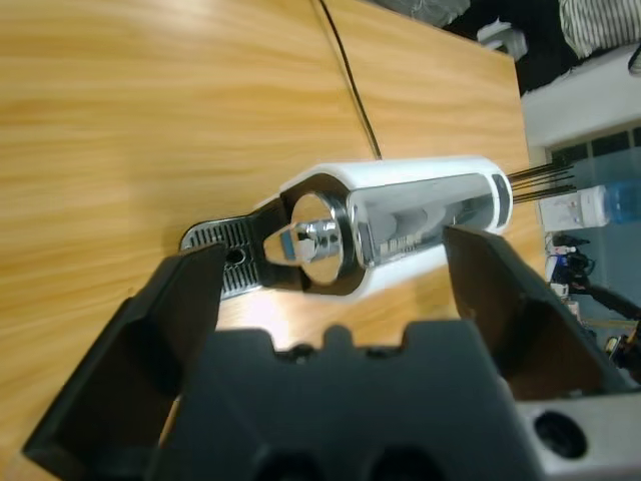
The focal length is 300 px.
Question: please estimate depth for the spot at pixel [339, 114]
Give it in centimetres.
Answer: Close to 44.7 cm.

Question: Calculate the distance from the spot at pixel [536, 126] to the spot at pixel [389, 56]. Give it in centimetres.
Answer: I'd say 236.1 cm.

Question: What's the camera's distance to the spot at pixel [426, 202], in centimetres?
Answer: Depth: 23.3 cm.

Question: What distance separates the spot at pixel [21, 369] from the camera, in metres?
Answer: Approximately 0.241 m.

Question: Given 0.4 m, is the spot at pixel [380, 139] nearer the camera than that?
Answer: Nope

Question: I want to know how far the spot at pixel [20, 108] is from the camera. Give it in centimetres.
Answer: Depth: 24.5 cm.

